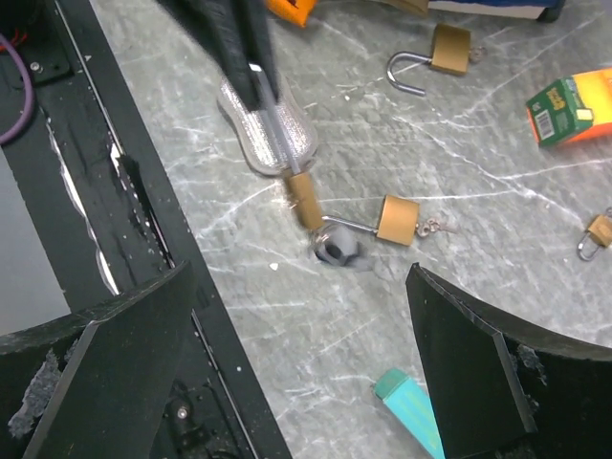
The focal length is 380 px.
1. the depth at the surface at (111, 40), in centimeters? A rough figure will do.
48
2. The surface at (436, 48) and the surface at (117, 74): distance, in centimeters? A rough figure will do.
43
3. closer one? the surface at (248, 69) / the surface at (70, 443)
surface at (70, 443)
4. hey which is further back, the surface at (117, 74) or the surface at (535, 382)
surface at (117, 74)
